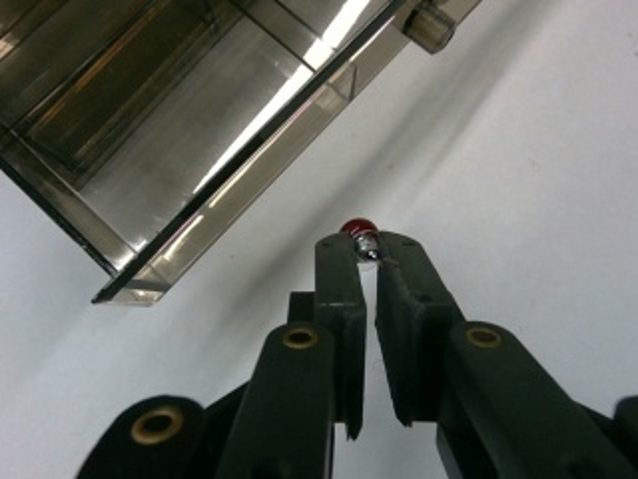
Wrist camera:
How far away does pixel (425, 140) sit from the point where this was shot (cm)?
15 cm.

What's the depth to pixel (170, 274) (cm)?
11 cm.

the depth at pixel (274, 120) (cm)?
9 cm.

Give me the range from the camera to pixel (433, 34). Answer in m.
0.11 m.

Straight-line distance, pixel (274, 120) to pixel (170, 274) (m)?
0.05 m.

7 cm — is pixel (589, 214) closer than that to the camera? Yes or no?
No.

